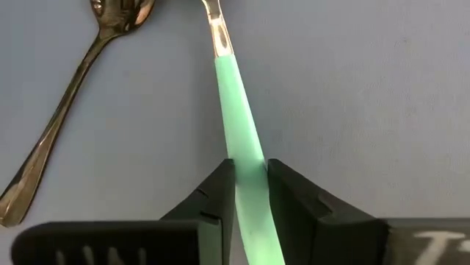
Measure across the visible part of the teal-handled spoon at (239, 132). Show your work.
True size ≈ 1.4 cm
Endpoints: (225, 135), (256, 130)
Size in pixels = √((256 - 225)² + (135 - 130)²) = 31 px
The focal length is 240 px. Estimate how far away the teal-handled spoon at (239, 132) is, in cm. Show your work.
Depth = focal length × true size / size in pixels = 240 × 1.4 / 31 = 10.8 cm
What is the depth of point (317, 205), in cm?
6.7
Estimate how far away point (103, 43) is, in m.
0.124
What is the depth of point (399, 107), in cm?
11.6
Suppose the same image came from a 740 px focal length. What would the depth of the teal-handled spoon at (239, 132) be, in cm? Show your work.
Depth = focal length × true size / size in pixels = 740 × 1.4 / 31 = 33.4 cm
